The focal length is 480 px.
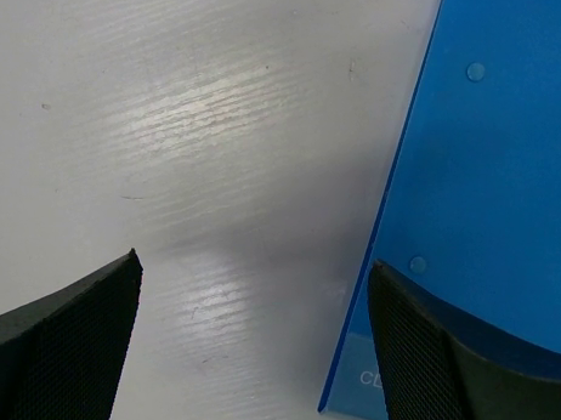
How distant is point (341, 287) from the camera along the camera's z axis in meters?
0.226

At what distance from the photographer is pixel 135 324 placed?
0.747 feet

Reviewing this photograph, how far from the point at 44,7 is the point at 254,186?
124mm

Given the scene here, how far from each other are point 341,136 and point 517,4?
0.307ft

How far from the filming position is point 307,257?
0.224 meters

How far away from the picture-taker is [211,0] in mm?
210

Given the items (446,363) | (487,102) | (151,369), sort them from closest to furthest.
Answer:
(446,363) → (487,102) → (151,369)

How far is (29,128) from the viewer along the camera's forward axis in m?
0.216

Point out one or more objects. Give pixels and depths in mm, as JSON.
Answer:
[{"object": "desk", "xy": [125, 98], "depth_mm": 214}]

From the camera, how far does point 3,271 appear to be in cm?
22.4

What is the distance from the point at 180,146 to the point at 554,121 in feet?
0.548

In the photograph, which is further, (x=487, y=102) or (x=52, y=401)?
(x=487, y=102)

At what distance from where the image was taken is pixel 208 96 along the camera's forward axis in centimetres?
21.5

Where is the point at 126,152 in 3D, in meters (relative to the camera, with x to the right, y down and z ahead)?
(-0.071, -0.027, 0.217)

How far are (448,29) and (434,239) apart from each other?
9.2 cm

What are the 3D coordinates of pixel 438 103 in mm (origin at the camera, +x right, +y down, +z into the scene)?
(69, -46, 208)

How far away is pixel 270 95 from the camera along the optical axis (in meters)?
0.215

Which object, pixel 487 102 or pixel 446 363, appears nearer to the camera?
pixel 446 363
